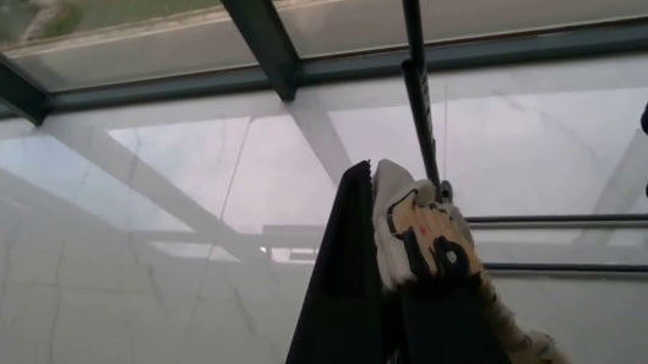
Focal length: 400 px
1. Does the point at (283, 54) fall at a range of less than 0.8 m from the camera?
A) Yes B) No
B)
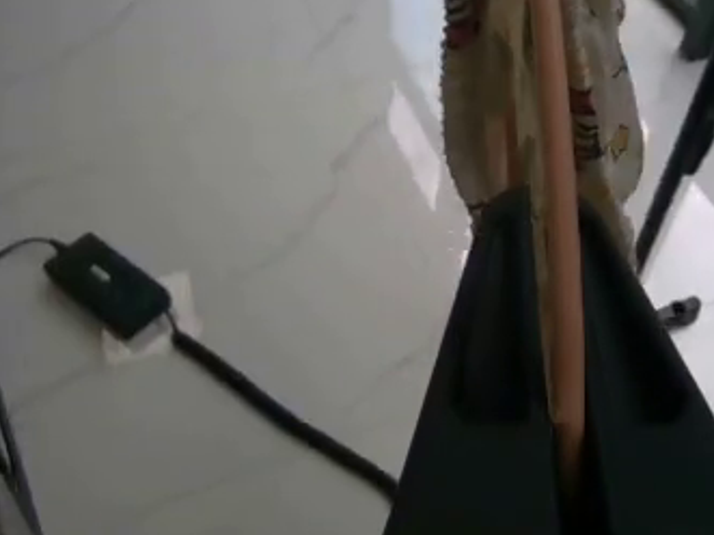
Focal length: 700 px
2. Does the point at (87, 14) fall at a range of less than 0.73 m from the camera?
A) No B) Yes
A)
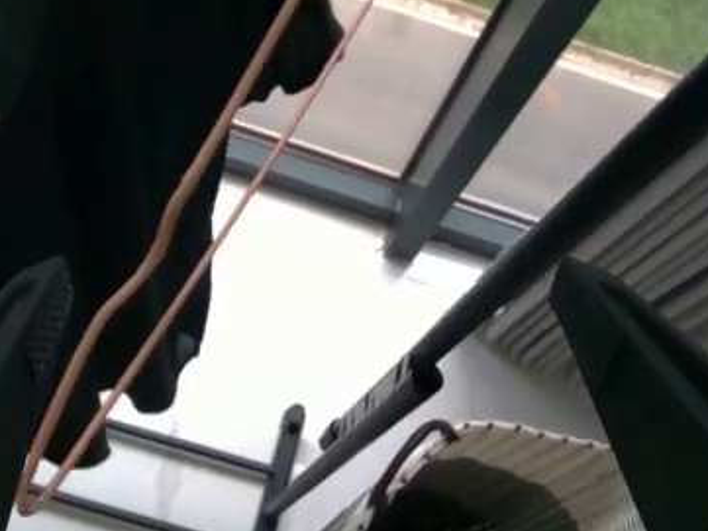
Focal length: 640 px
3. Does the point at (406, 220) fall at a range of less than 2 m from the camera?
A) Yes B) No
A)
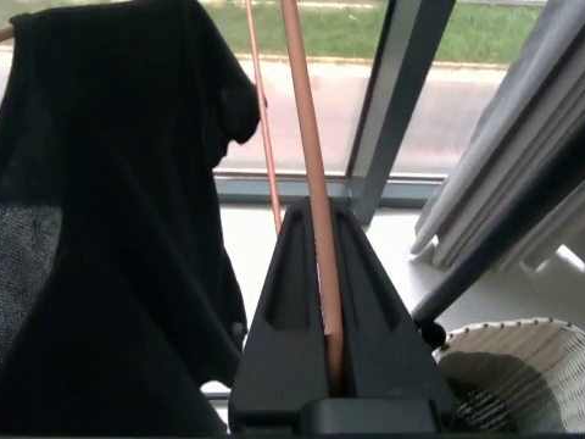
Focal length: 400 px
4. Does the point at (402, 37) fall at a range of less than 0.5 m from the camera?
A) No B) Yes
A)
